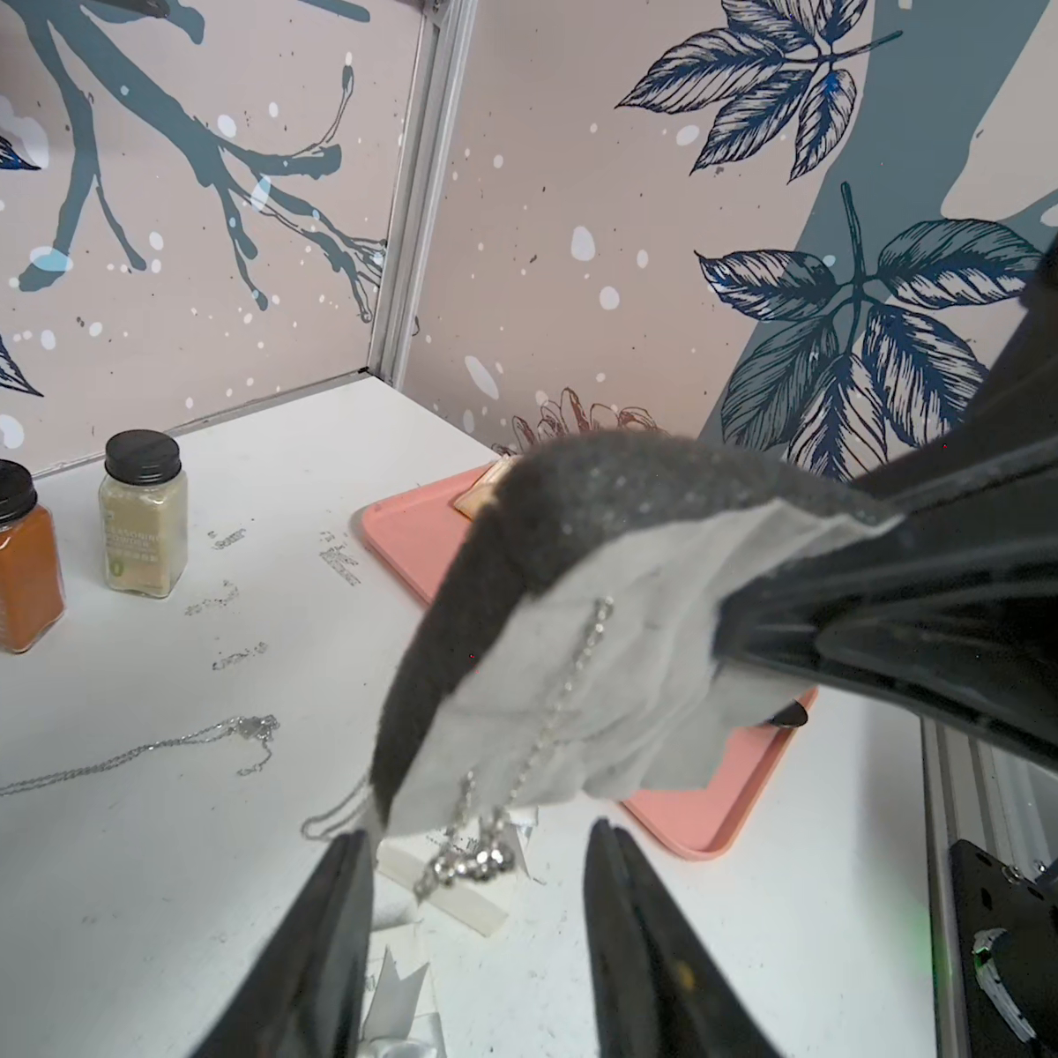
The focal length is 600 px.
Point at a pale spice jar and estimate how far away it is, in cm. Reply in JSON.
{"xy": [143, 490], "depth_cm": 37.8}
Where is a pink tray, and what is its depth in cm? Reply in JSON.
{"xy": [413, 531], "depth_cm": 56.0}
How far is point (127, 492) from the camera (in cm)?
37.6
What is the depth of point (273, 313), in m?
0.666
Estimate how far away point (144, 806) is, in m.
0.322
